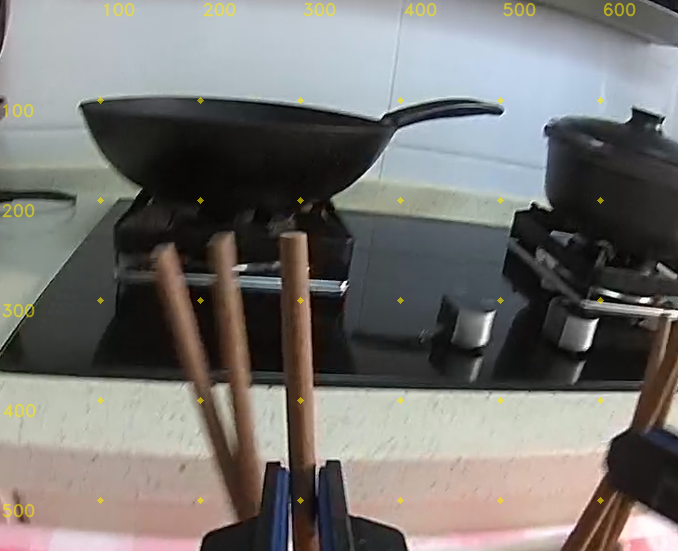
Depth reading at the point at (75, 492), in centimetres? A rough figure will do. 29
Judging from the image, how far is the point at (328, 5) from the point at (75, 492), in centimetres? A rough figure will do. 73
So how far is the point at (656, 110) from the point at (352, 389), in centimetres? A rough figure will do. 88
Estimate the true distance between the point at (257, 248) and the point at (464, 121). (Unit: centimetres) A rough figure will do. 50
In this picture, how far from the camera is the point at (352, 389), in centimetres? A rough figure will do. 38
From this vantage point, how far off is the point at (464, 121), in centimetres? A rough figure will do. 88
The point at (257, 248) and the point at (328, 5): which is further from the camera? point at (328, 5)
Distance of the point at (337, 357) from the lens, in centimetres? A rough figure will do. 42
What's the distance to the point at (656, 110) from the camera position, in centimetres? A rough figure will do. 92
